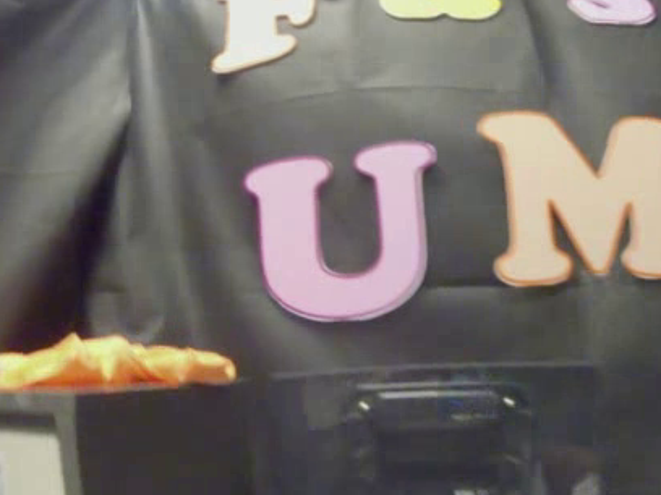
distant one of the spot at pixel (332, 91), the orange garment at (44, 366): The spot at pixel (332, 91).
d(the spot at pixel (391, 209), the orange garment at (44, 366)): 23.2 inches.
more remote of the spot at pixel (509, 211) and the spot at pixel (561, 484): The spot at pixel (509, 211).
camera-nearest of the spot at pixel (85, 484) and the spot at pixel (464, 42): The spot at pixel (85, 484).
3D dist the spot at pixel (85, 484) to the spot at pixel (509, 211): 27.2 inches.
